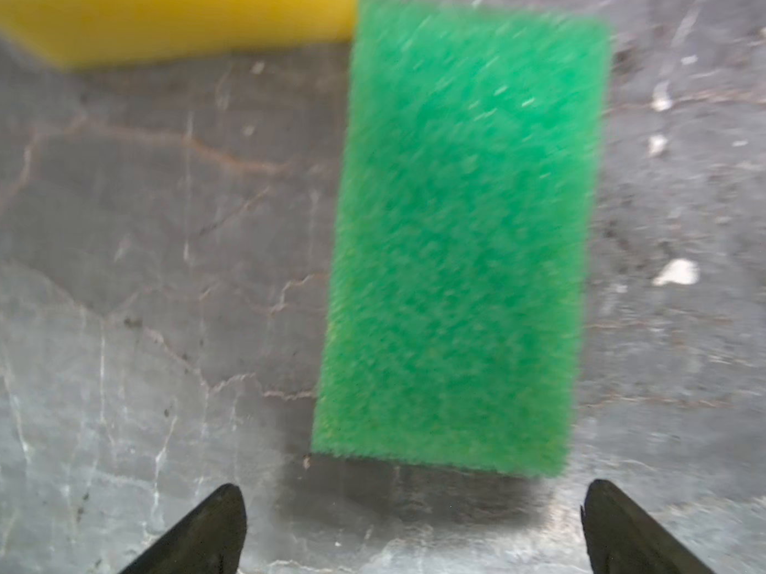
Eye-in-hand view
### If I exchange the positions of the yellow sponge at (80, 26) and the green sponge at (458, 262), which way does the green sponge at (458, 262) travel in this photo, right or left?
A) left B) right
A) left

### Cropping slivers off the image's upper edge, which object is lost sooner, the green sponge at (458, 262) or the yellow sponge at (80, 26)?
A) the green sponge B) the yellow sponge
B) the yellow sponge

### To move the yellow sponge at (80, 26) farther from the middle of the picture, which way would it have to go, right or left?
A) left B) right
A) left

